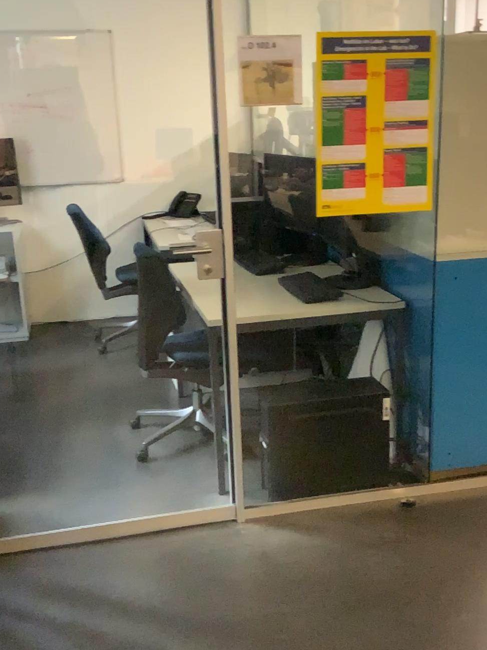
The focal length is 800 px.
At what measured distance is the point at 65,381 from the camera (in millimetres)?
4627

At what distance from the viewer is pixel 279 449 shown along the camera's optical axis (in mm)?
3022

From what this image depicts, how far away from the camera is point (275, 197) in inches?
108

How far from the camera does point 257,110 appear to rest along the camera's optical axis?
8.68 ft

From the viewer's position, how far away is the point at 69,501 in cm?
318

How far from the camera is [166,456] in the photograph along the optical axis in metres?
3.53

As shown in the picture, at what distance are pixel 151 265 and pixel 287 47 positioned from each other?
3.97 feet

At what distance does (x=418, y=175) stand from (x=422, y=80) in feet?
1.04

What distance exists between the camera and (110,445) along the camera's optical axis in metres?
3.70

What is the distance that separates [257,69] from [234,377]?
3.52 ft

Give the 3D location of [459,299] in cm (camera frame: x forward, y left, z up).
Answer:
(300, -82, 10)

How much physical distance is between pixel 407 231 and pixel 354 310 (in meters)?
0.37

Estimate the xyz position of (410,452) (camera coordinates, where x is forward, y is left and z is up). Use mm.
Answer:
(3183, -672, -513)

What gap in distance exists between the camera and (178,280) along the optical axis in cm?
323

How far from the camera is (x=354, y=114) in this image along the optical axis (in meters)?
2.69

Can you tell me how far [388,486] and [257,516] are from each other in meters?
0.53

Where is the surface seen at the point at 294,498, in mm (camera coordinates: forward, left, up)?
(3084, -198, -671)
